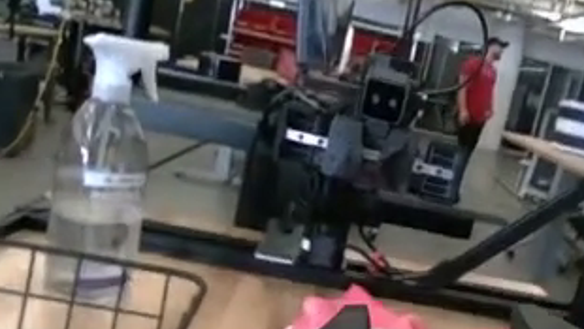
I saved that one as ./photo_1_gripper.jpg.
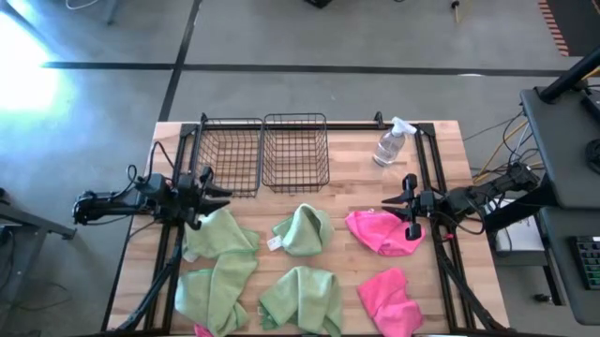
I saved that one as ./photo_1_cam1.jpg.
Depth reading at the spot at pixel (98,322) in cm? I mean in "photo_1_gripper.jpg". 58.1
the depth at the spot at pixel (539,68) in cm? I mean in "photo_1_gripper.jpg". 458.1
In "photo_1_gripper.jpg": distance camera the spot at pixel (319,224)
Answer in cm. 79.0
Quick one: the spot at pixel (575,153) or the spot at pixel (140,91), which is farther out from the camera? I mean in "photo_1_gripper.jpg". spot at pixel (575,153)
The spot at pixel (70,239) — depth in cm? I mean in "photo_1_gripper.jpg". 60.9
